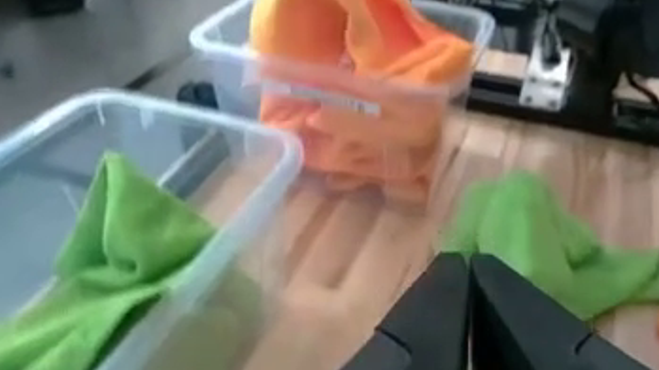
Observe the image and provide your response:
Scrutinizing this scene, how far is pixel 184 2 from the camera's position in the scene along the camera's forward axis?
331.2 cm

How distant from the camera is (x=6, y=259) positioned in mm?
448

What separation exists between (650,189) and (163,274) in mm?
494

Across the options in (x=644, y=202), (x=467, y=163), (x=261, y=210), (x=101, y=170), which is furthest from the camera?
(x=467, y=163)

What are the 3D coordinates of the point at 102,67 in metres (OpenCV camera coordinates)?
(-0.951, -0.504, 2.751)

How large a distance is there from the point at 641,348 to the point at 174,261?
1.151 ft

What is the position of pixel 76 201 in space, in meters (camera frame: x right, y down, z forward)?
(-0.187, 0.012, 0.488)

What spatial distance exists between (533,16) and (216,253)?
2585 millimetres

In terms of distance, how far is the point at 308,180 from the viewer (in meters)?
0.63

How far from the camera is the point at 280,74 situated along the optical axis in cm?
53.4

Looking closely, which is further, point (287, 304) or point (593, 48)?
point (593, 48)

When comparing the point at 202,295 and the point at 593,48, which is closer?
the point at 202,295

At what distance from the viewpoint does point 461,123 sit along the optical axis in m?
0.73

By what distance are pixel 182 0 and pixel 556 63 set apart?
2872mm

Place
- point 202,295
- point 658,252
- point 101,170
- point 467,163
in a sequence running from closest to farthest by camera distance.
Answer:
point 202,295
point 101,170
point 658,252
point 467,163

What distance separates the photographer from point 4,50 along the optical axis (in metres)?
2.89

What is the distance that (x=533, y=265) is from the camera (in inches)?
16.10

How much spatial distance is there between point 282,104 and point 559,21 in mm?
333

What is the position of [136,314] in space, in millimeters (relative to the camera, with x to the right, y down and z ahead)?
(-93, 63, 315)

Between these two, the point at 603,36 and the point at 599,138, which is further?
the point at 599,138

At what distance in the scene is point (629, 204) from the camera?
1.938 feet

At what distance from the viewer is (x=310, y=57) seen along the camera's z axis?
21.15 inches

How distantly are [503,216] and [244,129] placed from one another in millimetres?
197
